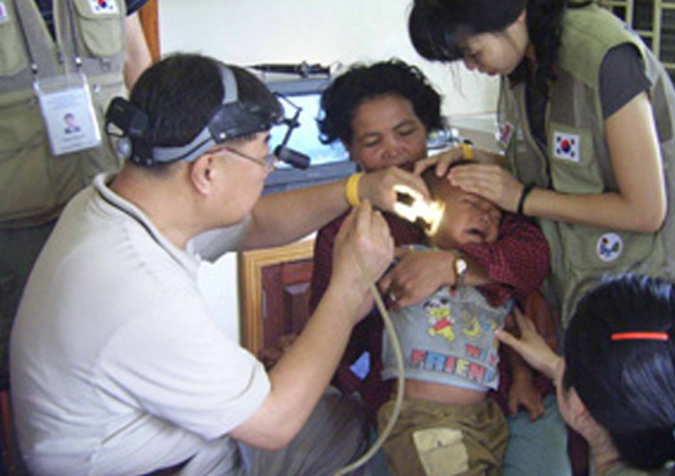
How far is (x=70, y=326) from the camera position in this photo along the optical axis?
1.34 meters

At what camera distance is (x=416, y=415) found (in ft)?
5.58

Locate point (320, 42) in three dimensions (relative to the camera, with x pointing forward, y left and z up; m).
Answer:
(3.54, 0.07, 0.75)

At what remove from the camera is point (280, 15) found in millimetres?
3427

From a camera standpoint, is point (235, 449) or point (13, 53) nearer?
point (235, 449)

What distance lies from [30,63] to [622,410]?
146 centimetres

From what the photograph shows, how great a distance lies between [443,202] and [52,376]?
2.72ft

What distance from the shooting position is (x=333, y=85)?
2.03m

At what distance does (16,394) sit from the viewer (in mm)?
1440

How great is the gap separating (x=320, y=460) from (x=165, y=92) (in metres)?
0.80

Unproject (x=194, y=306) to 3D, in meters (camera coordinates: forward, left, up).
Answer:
(1.36, 0.21, -0.10)

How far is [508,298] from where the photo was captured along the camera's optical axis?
1800 mm

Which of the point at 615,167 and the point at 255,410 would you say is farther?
the point at 615,167

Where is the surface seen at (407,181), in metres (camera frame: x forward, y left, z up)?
(1.77, -0.14, 0.11)

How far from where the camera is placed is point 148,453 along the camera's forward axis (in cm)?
141

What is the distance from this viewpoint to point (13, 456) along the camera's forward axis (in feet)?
8.29

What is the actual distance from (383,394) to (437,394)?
4.9 inches

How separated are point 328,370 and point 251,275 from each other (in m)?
1.73

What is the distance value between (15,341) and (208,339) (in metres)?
0.33

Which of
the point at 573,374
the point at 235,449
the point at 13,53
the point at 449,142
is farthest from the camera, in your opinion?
the point at 449,142

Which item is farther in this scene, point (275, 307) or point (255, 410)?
point (275, 307)

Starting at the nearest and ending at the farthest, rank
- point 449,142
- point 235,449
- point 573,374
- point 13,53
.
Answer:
1. point 573,374
2. point 235,449
3. point 13,53
4. point 449,142

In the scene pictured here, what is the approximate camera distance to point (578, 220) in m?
1.73
